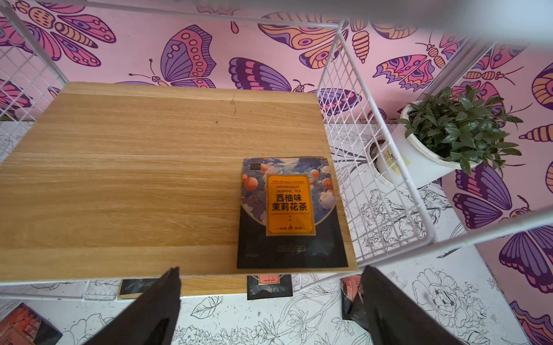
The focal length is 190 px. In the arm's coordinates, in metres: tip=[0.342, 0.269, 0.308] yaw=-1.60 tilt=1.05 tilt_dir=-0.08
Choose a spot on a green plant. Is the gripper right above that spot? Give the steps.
Green plant: pixel (456, 126)
Spot straight below the gripper: (257, 299)
Error right in the image ≈ 0.335 m
Error up in the image ≈ 0.242 m
Image right, in the arm's axes = (cos(yaw), sin(yaw)) = (cos(-1.60), sin(-1.60)) = (-0.029, -1.000)
Image up, in the arm's axes = (-sin(yaw), cos(yaw)) = (1.000, -0.029)
Move = error right × image right + error up × image up = 0.335 × (-0.029, -1.000) + 0.242 × (1.000, -0.029) = (0.232, -0.342) m
New position = tip + move = (0.342, 0.269) + (0.232, -0.342) = (0.574, -0.073) m
Distance to move = √(0.232² + (-0.342)²) = 0.413 m
Lined up (within 0.02 m)? 0.413 ≥ 0.02, so no
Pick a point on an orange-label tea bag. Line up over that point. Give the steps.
Orange-label tea bag: pixel (289, 191)
Spot straight below the gripper: (257, 299)
Error right in the image ≈ 0.017 m
Error up in the image ≈ 0.068 m
Image right, in the arm's axes = (cos(yaw), sin(yaw)) = (cos(-1.60), sin(-1.60)) = (-0.029, -1.000)
Image up, in the arm's axes = (-sin(yaw), cos(yaw)) = (1.000, -0.029)
Move = error right × image right + error up × image up = 0.017 × (-0.029, -1.000) + 0.068 × (1.000, -0.029) = (0.068, -0.019) m
New position = tip + move = (0.342, 0.269) + (0.068, -0.019) = (0.410, 0.250) m
Distance to move = √(0.068² + (-0.019)²) = 0.071 m
Lined up already (within 0.02 m)? 0.071 ≥ 0.02, so no
